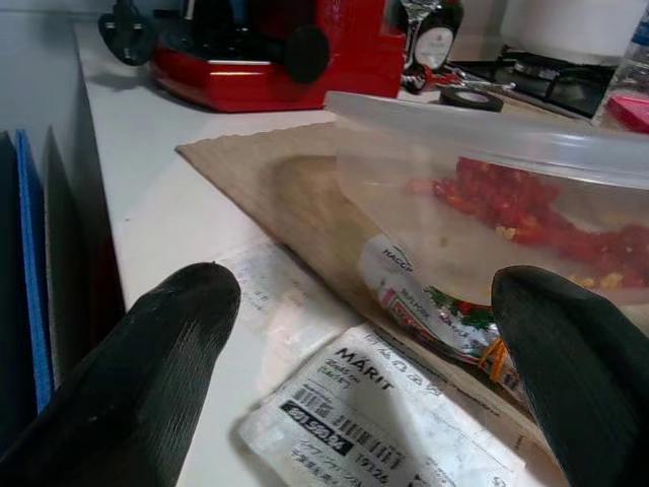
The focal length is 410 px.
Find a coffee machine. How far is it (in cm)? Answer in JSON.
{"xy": [296, 50], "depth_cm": 36.2}
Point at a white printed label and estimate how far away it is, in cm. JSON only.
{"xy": [366, 416], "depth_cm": 14.2}
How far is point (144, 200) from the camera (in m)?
0.248
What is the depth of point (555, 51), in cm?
58.2
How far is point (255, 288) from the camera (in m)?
0.191
